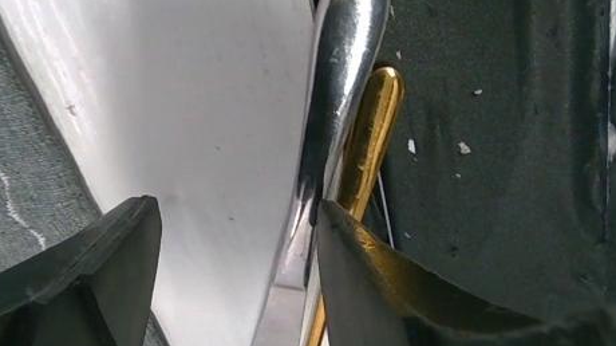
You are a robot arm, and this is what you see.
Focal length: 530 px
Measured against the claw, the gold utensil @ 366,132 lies right.
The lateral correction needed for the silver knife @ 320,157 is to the right.
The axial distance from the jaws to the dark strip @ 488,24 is 1.1 inches.
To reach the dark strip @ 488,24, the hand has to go right.
